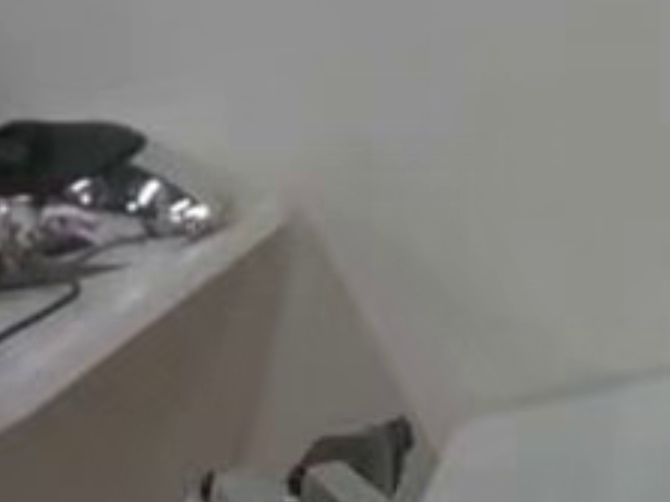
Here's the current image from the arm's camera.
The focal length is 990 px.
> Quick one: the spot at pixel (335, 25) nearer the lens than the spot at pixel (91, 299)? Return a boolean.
False
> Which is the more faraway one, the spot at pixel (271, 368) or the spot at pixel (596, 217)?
spot at pixel (271, 368)
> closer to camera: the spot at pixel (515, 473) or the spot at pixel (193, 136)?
spot at pixel (515, 473)
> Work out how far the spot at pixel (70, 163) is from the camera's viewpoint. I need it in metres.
0.746
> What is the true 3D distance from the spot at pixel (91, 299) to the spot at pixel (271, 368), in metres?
0.222
